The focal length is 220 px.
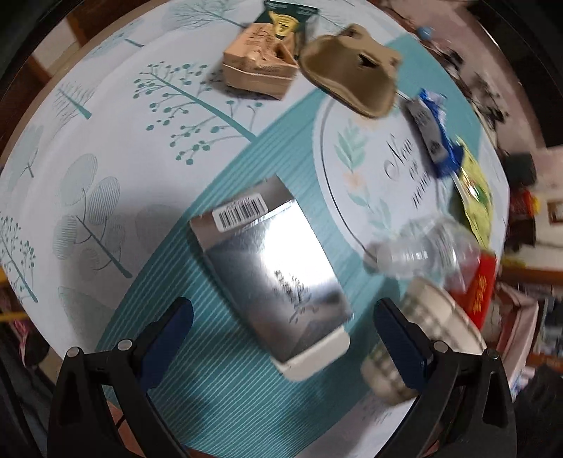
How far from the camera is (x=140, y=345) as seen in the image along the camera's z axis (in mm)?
65

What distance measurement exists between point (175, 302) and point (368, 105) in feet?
0.651

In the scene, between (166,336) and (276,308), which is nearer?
(166,336)

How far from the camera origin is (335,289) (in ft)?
0.387

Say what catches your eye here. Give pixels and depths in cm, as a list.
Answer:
- silver box (271,268): 10.8 cm

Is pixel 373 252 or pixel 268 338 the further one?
pixel 373 252

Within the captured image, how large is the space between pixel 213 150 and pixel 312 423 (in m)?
0.233

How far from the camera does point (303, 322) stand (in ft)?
0.369

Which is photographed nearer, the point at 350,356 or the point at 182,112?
the point at 182,112

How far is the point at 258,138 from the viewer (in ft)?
0.427

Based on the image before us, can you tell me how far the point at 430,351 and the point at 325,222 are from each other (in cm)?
10.1

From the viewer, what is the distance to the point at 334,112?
14.4 cm

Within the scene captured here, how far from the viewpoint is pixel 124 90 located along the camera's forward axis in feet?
0.337

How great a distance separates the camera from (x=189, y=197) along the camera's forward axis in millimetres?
120

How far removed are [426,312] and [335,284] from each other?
75 millimetres

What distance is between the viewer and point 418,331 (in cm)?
7.4

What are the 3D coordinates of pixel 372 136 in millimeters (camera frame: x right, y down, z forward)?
(76, -84, 153)

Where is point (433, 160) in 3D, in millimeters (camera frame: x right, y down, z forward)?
(151, -77, 165)
